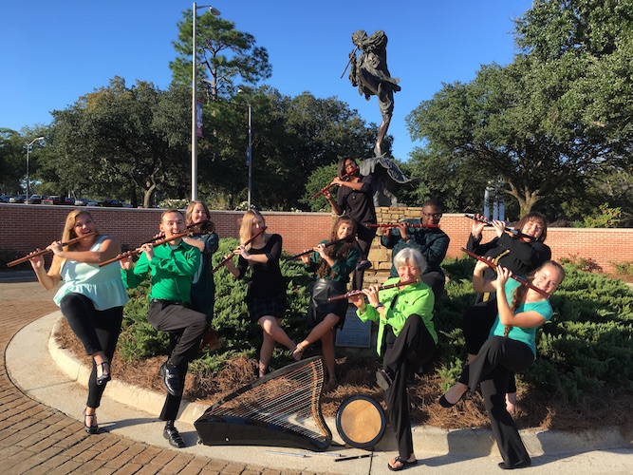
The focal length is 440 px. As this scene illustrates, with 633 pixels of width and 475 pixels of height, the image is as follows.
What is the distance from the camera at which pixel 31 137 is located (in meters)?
58.0

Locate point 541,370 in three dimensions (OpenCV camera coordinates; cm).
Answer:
(196, 116, 383)

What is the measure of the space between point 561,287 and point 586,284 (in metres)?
0.47

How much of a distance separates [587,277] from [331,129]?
1516 inches

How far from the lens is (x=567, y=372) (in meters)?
4.07

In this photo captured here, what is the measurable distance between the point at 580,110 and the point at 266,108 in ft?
80.8

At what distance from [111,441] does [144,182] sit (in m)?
33.4

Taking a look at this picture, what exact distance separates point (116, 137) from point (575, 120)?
27.7 metres

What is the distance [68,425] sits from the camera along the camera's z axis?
3.58m

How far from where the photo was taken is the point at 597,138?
68.6 ft

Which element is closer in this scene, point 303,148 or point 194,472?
point 194,472

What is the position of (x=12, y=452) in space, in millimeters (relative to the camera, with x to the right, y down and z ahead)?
(-2131, 1508, 3088)

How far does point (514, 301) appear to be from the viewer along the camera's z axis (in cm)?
306

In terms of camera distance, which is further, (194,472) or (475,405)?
(475,405)

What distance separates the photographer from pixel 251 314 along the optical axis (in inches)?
157

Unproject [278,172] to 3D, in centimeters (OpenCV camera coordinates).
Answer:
(-338, -578, 3916)

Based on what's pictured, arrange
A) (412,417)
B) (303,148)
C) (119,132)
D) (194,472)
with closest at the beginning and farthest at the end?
1. (194,472)
2. (412,417)
3. (119,132)
4. (303,148)

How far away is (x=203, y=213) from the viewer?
3.82 metres

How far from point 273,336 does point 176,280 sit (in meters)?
0.99

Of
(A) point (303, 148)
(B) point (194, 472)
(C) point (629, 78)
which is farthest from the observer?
(A) point (303, 148)

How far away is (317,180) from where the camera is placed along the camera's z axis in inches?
1097

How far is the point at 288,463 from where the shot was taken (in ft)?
10.1

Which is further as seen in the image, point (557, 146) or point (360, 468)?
point (557, 146)
